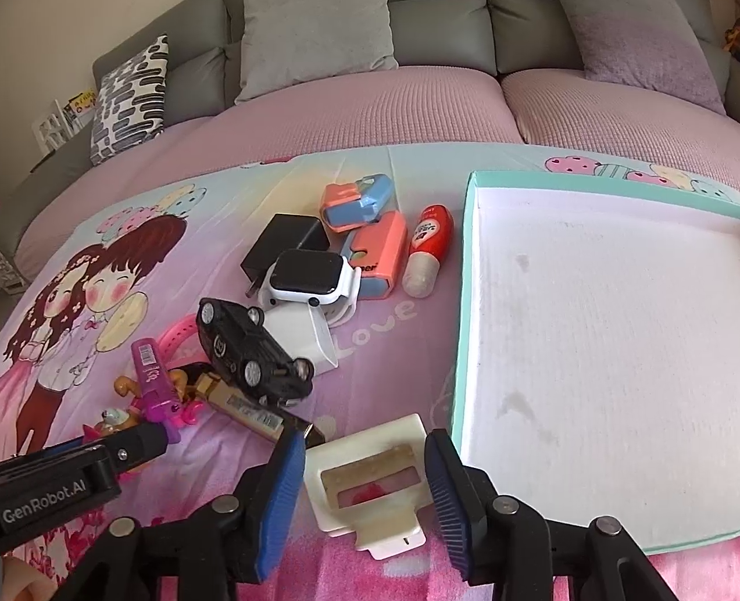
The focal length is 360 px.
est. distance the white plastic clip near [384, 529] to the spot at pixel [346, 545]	34 millimetres
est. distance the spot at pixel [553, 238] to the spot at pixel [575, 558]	206 millimetres
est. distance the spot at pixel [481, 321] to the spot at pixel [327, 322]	86 millimetres
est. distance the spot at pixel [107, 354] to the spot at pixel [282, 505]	258 millimetres
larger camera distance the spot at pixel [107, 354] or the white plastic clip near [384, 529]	the spot at pixel [107, 354]
